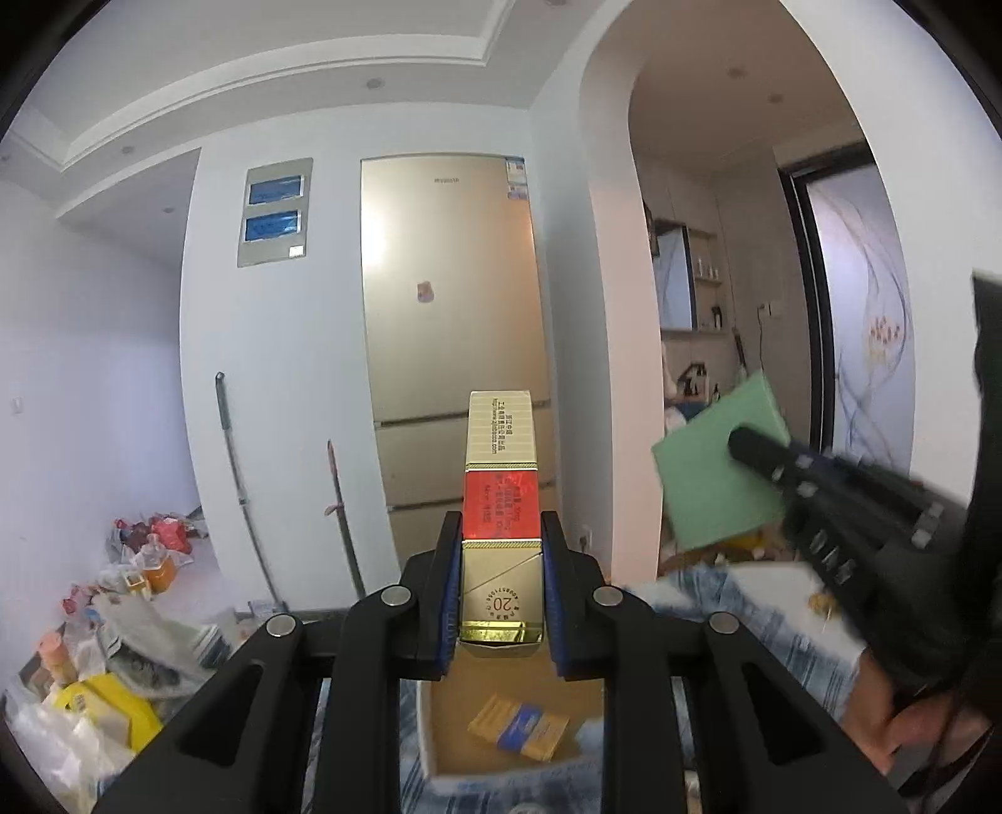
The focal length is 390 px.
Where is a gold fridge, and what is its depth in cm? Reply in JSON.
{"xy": [451, 326], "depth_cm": 106.1}
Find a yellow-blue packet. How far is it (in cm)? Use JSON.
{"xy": [519, 727], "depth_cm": 28.3}
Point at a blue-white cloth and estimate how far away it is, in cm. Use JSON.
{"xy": [738, 600], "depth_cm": 42.2}
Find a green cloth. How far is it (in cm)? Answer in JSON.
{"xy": [707, 482], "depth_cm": 18.5}
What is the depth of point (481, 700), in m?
0.341
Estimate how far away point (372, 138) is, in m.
1.360
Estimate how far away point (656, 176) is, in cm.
174.0
